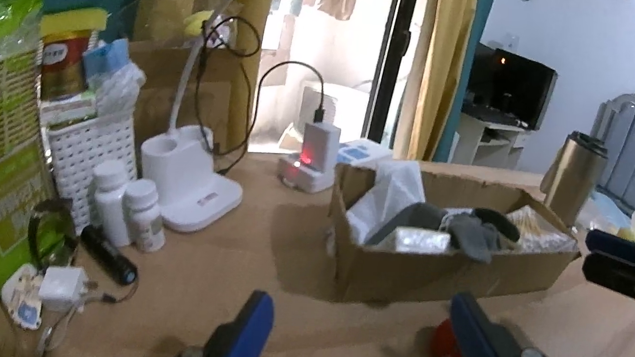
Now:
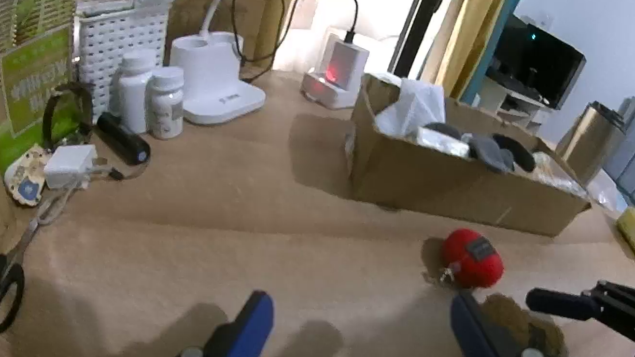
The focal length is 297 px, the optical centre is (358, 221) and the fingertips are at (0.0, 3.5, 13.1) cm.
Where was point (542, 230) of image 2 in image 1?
[534, 287]
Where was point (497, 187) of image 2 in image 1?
[483, 268]
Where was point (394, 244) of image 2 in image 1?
[386, 343]
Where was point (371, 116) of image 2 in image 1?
[348, 224]
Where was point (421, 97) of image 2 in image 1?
[398, 178]
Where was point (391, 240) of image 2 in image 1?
[382, 339]
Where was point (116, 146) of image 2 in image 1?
[103, 264]
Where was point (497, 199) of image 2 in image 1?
[485, 277]
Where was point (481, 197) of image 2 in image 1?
[467, 278]
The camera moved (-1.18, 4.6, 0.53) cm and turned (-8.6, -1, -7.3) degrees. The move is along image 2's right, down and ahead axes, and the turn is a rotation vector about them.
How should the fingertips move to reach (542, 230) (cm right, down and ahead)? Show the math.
In image 1: (534, 287)
Lens distortion: too large to triangulate
Depth by eye ≈ 28.8 cm
Right of the camera ≈ 20.7 cm
Down from the camera ≈ 1.0 cm
From the fingertips = (right, down, depth) - fingertips = (20.7, 1.0, 28.8) - (0.0, 3.5, 13.1) = (20.7, -2.5, 15.7) cm
Would the fingertips close on that exact spot? no
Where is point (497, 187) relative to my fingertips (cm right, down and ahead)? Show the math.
In image 1: (483, 268)
Lens distortion: too large to triangulate
Depth by eye ≈ 23.0 cm
Right of the camera ≈ 11.7 cm
Down from the camera ≈ -2.9 cm
From the fingertips = (right, down, depth) - fingertips = (11.7, -2.9, 23.0) - (0.0, 3.5, 13.1) = (11.7, -6.4, 9.9) cm
Would the fingertips close on that exact spot? no
